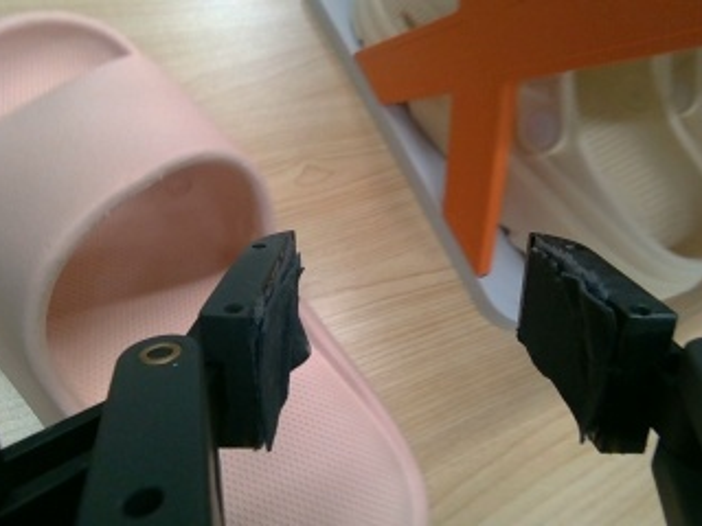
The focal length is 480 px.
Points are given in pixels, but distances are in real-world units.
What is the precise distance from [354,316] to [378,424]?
57 mm

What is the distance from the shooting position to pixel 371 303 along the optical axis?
221 mm

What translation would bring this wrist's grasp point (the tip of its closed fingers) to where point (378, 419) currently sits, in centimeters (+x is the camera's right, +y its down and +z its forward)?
(-0.3, 5.4, 6.0)

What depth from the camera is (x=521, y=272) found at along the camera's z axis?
0.24 metres

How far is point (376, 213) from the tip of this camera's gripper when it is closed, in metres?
0.13

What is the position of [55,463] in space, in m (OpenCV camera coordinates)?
(-0.040, 0.027, 0.065)

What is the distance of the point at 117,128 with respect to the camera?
141 millimetres

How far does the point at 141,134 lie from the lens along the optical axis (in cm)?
13.9

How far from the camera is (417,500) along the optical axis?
164mm

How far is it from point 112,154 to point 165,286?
70mm

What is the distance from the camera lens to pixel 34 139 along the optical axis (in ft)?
0.47

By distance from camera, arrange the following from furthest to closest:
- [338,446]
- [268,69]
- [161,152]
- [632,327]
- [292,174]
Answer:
1. [268,69]
2. [292,174]
3. [338,446]
4. [161,152]
5. [632,327]

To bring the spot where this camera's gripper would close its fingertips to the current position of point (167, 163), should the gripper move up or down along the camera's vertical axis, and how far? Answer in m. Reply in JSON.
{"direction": "up", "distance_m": 0.030}

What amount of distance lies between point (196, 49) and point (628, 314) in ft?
0.84

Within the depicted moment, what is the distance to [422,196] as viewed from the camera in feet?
0.82

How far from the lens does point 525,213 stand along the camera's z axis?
0.22 metres

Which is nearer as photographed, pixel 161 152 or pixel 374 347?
pixel 161 152

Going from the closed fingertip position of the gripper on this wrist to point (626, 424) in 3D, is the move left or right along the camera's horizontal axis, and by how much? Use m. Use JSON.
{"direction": "right", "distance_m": 0.032}

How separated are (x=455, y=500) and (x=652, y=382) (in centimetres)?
14.5

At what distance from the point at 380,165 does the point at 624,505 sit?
0.660 ft

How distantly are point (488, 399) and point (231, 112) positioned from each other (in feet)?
0.62

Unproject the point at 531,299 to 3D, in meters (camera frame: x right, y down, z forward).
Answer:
(0.038, 0.008, 0.099)

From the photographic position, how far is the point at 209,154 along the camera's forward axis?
0.14 metres

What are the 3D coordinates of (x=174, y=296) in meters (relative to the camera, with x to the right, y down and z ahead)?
(-0.070, 0.014, 0.192)

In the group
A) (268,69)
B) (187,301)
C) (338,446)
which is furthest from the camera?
(268,69)

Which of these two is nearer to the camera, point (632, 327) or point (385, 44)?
point (632, 327)

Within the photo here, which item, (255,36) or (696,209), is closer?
(696,209)
